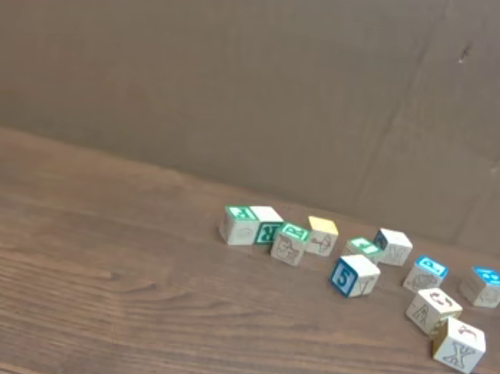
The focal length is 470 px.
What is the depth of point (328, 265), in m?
0.502
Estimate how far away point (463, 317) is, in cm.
47.5
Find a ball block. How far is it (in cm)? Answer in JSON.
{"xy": [483, 287], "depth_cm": 48.9}
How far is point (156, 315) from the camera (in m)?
0.369
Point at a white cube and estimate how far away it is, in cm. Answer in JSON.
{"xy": [457, 347], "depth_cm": 38.8}
